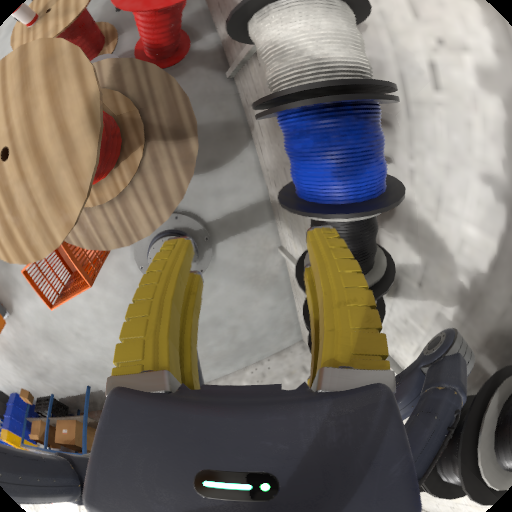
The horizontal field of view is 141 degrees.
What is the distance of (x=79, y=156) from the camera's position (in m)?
0.20

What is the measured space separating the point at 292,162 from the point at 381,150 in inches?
5.87

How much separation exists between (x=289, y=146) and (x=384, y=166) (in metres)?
0.16

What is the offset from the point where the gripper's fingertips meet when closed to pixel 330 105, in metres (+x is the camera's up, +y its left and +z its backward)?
(0.200, -0.101, -0.062)

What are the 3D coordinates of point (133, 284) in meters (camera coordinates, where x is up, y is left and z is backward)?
(-0.209, 0.897, -1.329)

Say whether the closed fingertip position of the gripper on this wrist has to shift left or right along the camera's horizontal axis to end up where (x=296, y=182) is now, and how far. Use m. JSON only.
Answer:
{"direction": "right", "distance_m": 0.073}

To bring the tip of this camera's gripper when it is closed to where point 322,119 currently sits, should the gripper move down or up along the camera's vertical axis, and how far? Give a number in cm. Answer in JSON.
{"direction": "up", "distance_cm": 18.5}

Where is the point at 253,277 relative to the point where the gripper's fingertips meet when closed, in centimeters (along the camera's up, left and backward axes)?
(-17.0, 1.7, -152.5)

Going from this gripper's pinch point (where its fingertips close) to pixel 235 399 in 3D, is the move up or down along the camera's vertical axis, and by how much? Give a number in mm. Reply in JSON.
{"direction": "down", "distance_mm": 36}

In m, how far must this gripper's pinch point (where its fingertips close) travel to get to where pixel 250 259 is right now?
1.43

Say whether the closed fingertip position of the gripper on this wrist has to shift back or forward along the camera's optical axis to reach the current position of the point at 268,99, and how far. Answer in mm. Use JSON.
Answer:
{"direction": "forward", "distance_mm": 72}

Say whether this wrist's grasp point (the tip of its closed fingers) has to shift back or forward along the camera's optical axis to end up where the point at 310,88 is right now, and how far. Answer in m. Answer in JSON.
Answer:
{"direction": "forward", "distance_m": 0.031}

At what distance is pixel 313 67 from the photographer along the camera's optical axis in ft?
0.59

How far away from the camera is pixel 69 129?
0.567 feet

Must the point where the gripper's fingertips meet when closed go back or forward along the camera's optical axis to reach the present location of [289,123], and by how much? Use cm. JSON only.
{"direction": "forward", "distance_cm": 11.2}

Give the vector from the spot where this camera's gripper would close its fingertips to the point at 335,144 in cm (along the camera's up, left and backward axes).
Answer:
(15.4, -11.1, -9.2)

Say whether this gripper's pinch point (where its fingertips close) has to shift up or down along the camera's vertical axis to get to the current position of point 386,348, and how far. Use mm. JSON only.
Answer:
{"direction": "down", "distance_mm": 28}

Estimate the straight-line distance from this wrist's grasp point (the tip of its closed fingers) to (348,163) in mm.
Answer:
219

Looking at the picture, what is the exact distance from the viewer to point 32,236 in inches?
8.20

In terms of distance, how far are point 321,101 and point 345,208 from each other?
0.15 m
